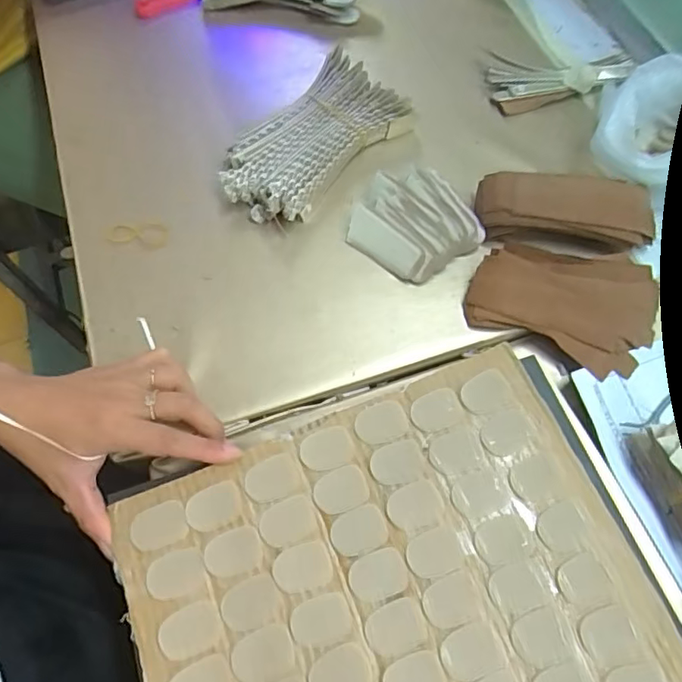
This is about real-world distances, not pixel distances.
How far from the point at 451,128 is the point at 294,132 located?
158 mm

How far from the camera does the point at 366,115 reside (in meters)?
0.46

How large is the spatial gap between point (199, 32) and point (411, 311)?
37.0 centimetres

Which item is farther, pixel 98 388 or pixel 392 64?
pixel 392 64

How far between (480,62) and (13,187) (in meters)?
0.60

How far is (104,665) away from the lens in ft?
1.21

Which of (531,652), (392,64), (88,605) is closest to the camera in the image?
(531,652)

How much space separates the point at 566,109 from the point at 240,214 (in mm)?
319

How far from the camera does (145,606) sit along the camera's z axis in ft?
1.03

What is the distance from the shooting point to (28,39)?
25.49 inches

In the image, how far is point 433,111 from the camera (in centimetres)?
50.9

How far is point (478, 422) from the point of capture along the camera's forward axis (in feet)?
1.18

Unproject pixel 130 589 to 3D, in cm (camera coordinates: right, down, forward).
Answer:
(-12.5, 14.8, 31.8)

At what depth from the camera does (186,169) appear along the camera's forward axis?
48.4cm

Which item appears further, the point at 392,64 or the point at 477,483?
the point at 392,64

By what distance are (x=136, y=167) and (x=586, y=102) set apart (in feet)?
1.39

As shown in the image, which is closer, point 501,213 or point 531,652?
point 531,652

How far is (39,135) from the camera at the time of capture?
69.9 centimetres

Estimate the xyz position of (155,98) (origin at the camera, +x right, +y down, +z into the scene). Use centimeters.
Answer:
(-18.6, -24.4, 53.9)

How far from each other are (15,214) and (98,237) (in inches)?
18.01

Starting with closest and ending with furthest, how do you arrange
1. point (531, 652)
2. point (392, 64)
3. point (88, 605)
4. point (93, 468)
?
point (531, 652) < point (93, 468) < point (88, 605) < point (392, 64)

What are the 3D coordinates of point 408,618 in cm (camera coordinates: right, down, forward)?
(3.9, 16.1, 30.9)

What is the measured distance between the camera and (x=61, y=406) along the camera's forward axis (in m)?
0.34
